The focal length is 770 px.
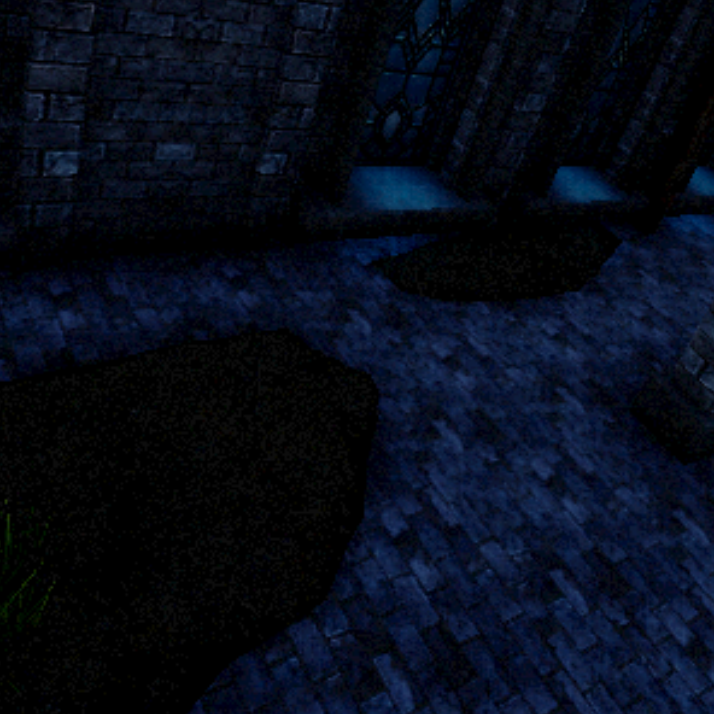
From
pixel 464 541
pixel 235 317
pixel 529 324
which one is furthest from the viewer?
pixel 529 324

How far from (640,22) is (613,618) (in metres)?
7.11

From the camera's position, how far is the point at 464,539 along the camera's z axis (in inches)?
226

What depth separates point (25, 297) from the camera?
6471 millimetres

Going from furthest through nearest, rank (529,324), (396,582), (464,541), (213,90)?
1. (529,324)
2. (213,90)
3. (464,541)
4. (396,582)

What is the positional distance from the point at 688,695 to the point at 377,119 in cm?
578

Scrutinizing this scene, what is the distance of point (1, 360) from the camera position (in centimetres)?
592

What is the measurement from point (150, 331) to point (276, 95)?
2.29 m

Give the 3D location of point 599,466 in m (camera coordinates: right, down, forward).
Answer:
(2.10, 0.89, 6.69)

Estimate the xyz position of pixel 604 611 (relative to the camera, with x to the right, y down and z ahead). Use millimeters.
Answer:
(1734, 1697, 5581)

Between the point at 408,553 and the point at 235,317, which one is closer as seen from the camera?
the point at 408,553

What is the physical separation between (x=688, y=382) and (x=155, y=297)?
15.7 feet

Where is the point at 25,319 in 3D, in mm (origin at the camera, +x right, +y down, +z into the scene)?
(-2507, -355, 6292)

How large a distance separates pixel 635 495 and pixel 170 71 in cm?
519

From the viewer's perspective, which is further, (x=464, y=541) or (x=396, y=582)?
(x=464, y=541)

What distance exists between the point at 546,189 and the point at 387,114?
7.80 feet

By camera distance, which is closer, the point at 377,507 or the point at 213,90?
the point at 377,507

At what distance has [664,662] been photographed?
5395 mm

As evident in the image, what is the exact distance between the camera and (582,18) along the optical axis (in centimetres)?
787

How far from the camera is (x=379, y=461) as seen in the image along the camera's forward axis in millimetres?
6104

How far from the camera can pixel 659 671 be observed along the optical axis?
17.5ft

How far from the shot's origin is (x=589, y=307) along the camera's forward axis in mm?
8729

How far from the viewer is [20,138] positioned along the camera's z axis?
19.6 ft
